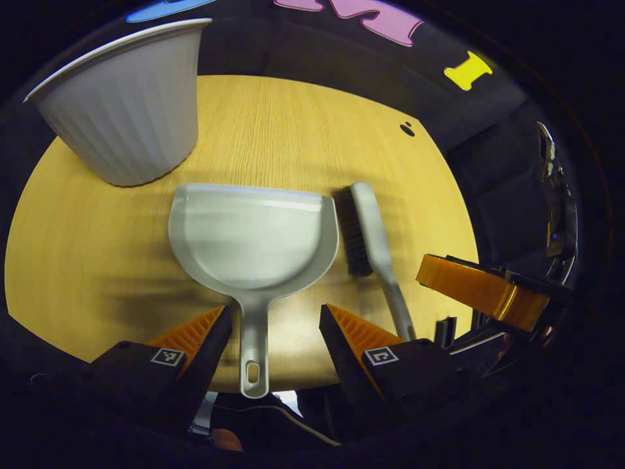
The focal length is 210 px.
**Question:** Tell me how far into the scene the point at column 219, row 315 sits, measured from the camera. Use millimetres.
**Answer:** about 116 mm

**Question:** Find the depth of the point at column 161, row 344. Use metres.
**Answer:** about 0.07 m

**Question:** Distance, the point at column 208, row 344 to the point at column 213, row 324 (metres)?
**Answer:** about 0.02 m

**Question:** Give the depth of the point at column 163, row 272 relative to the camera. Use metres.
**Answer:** about 0.17 m

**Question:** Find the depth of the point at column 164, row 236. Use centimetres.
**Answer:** about 18 cm

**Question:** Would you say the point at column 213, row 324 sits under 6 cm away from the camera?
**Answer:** no

